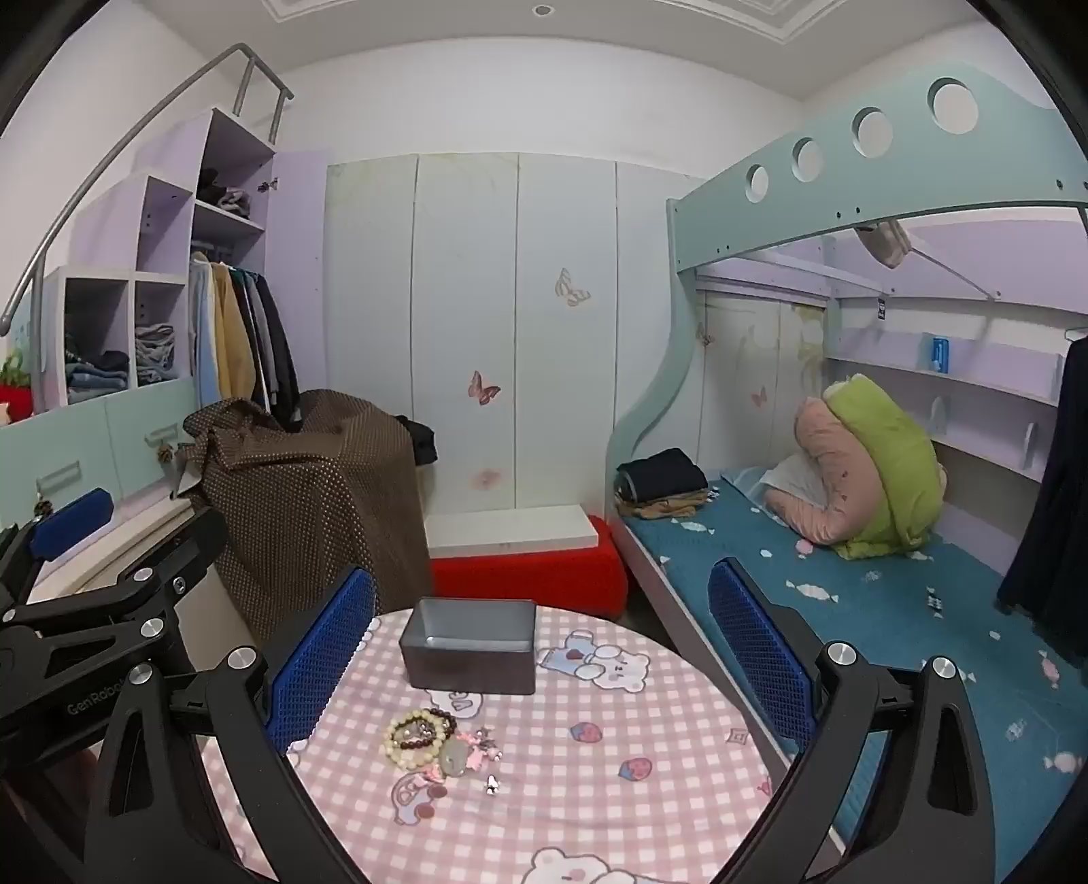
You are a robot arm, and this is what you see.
(1) Ignore everything else; how wide is the white board at <564, 311>?
Solution: approximately 39.5 cm
(2) How far away from the viewer does the white board at <564, 311> sit?
Solution: approximately 158.5 cm
(3) Could you estimate how far the grey rectangular box at <462, 634> is from the camera?
Solution: approximately 49.6 cm
(4) I'm wondering how far the white board at <564, 311> is from the grey rectangular box at <462, 634>.
Solution: approximately 135.7 cm
